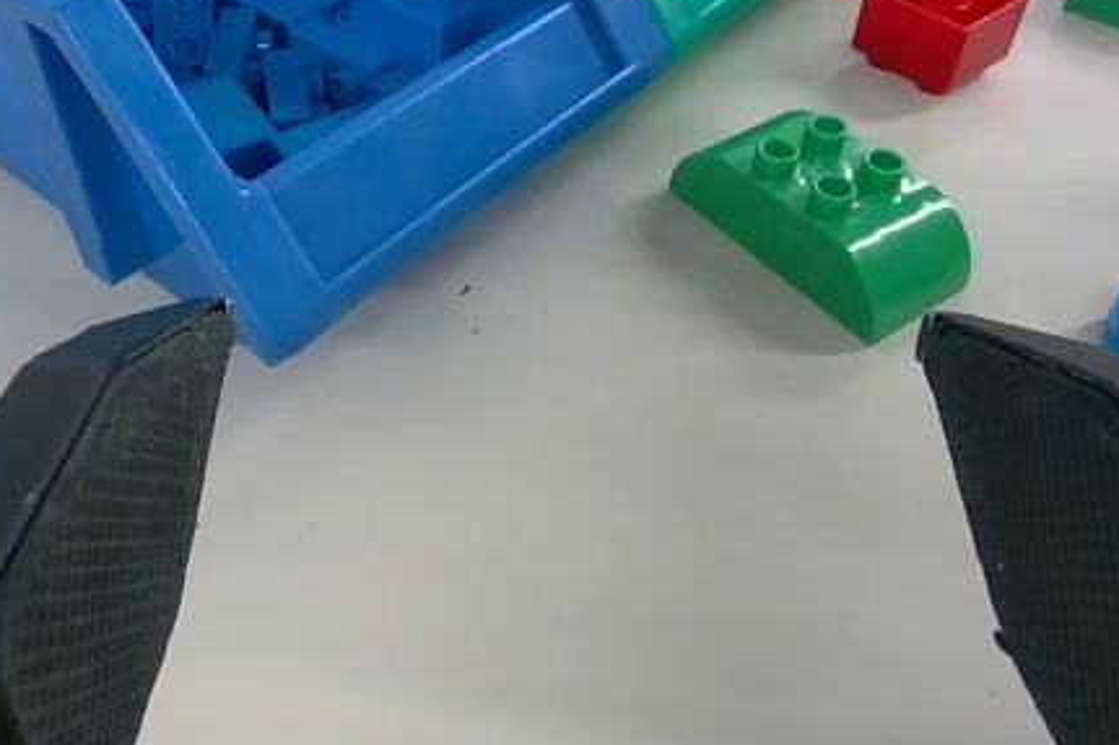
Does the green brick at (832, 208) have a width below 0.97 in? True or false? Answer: False
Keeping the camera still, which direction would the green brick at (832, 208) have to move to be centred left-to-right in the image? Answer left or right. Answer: left
